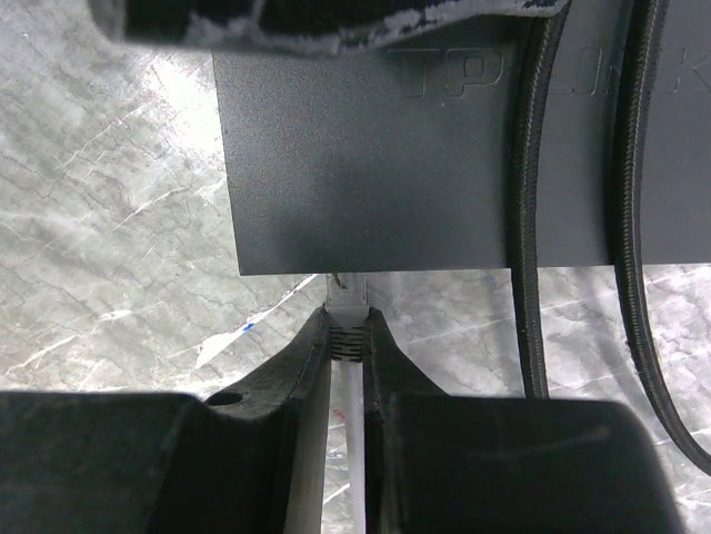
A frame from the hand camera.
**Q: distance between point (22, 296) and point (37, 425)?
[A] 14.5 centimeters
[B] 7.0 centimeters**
[A]

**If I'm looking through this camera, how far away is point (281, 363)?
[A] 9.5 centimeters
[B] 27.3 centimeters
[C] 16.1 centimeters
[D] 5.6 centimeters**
[A]

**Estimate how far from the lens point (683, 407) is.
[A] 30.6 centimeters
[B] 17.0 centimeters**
[B]

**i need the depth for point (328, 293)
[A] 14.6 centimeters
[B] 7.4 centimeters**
[A]

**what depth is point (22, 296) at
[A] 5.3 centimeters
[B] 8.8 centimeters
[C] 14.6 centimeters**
[C]

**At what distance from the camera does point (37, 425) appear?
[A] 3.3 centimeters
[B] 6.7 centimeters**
[A]

